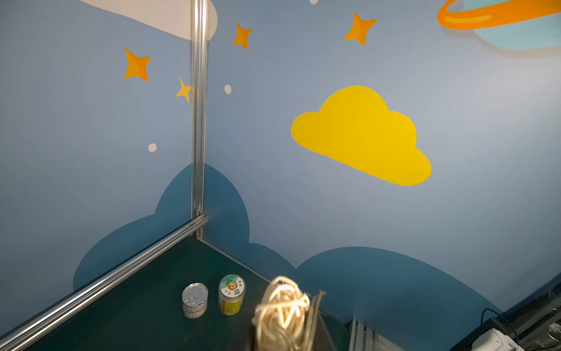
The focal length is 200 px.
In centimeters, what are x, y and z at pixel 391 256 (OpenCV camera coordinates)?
(32.5, 17.9, 55.7)

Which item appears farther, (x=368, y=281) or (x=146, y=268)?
(x=146, y=268)

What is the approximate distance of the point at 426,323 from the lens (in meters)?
0.58

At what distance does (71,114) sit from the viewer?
1.272 ft

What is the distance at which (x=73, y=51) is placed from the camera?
1.177 ft

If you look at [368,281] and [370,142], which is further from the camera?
[368,281]

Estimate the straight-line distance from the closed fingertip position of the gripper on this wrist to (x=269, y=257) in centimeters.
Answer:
69.8

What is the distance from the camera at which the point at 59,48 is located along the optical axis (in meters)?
0.34

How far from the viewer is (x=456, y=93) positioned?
38.1 centimetres

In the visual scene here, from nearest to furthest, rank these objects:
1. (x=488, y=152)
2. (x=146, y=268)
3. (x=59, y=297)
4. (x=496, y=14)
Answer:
(x=496, y=14), (x=488, y=152), (x=59, y=297), (x=146, y=268)

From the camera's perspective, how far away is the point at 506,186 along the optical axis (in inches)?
15.68

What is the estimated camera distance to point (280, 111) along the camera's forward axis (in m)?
0.54

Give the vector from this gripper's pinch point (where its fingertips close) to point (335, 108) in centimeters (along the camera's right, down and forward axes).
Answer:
(14.4, -23.4, 38.5)

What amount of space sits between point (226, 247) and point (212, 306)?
0.26m

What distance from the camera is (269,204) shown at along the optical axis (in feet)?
2.21

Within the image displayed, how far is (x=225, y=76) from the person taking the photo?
57.3cm

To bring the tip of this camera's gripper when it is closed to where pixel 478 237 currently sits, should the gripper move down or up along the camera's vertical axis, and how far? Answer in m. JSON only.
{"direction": "down", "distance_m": 0.052}

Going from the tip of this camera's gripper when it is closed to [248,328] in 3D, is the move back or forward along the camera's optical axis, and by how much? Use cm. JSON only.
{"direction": "back", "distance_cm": 2.3}

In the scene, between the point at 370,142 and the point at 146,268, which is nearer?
the point at 370,142

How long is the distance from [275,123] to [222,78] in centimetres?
20.4

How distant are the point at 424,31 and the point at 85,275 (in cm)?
95.7

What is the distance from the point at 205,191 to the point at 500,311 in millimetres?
936

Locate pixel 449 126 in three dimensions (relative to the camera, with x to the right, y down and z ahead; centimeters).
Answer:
(35.4, -12.0, 40.3)

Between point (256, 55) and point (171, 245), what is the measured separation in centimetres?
66.1

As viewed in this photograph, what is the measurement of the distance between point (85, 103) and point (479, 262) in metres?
0.94

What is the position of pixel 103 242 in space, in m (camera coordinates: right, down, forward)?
(-0.481, 0.139, 0.544)

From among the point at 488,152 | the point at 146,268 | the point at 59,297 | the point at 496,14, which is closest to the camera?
the point at 496,14
